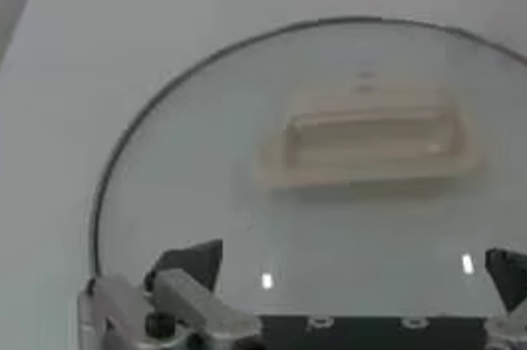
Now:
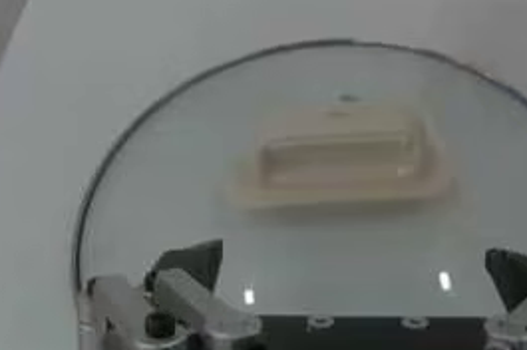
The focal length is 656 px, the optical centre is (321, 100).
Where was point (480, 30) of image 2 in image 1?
[504, 7]
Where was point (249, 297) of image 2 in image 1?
[267, 281]
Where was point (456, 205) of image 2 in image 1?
[487, 185]
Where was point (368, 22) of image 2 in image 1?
[389, 0]
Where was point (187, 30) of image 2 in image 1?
[203, 9]
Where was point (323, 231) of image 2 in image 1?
[349, 212]
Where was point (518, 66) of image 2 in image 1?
out of view
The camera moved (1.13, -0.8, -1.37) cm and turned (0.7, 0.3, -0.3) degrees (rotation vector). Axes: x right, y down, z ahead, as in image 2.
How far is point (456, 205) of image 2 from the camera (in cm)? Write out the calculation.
Same point in image 1: (487, 185)
Lens distortion: small
Corrected for the turn = (487, 185) rotated by (-0.7, -0.3, 0.3) degrees = (483, 194)
Shift in x = 483 - 456 = 27 px
Pixels from centre = 483 - 321 = 162 px
Depth = (focal length * move right - pixels from centre * move ahead) / shift = (656 * 1.13 - 162 * (-1.37)) / 27 = (741.28 - (-221.94)) / 27 = 963.22 / 27 = 35.7 cm
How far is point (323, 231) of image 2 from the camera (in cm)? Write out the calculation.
Same point in image 1: (349, 212)
Lens distortion: small
Corrected for the turn = (349, 212) rotated by (-0.7, -0.3, 0.3) degrees = (345, 220)
Shift in x = 345 - 323 = 22 px
Pixels from centre = 345 - 321 = 24 px
Depth = (focal length * move right - pixels from centre * move ahead) / shift = (656 * 1.13 - 24 * (-1.37)) / 22 = (741.28 - (-32.88)) / 22 = 774.16 / 22 = 35.2 cm
